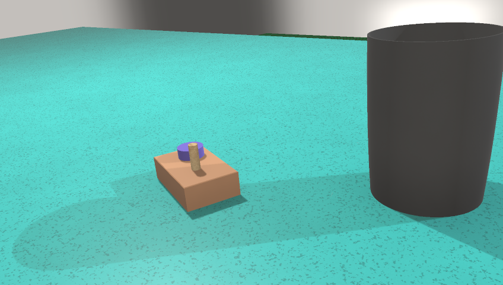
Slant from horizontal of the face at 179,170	0 deg
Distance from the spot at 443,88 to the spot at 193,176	16.7 centimetres
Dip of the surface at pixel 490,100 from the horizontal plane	89 deg
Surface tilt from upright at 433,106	1 deg
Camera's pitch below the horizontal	21 deg
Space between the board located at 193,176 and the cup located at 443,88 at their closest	8.8 centimetres
